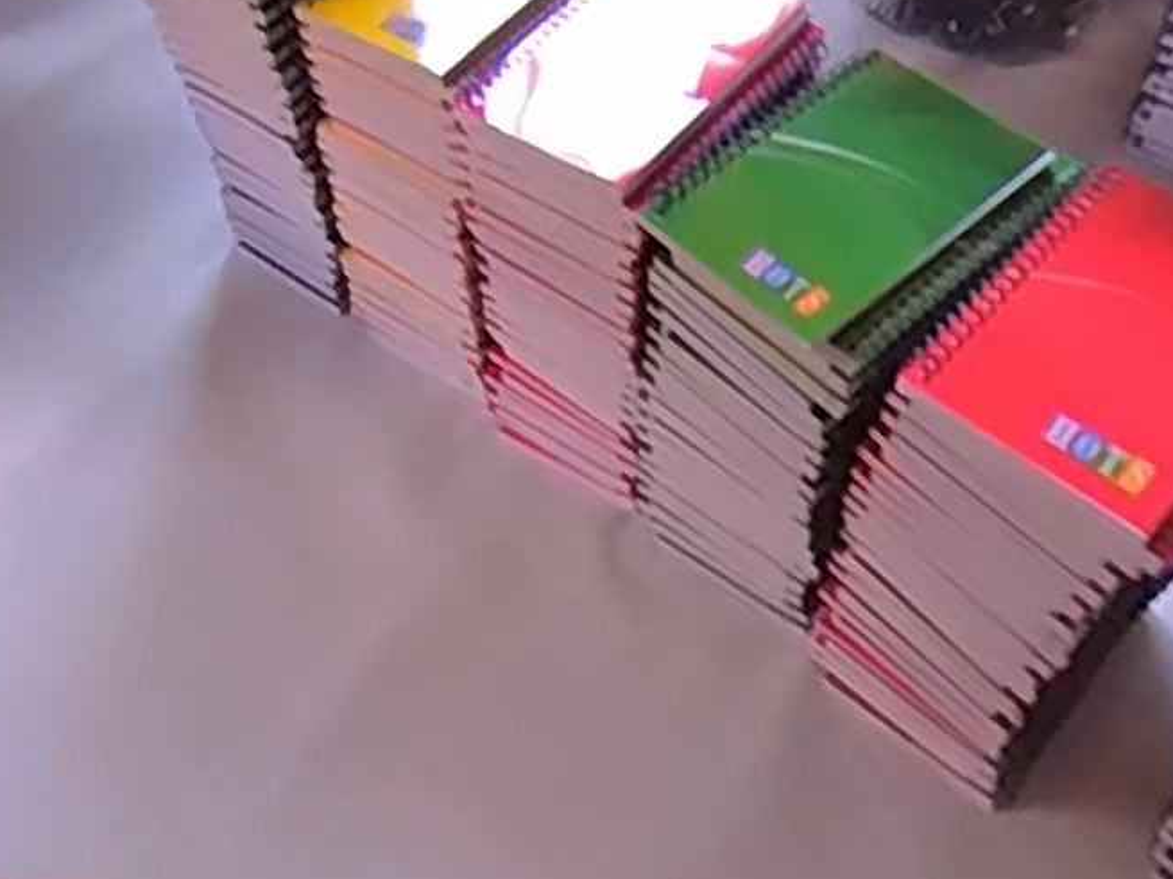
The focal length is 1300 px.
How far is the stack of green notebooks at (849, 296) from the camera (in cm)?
53.7
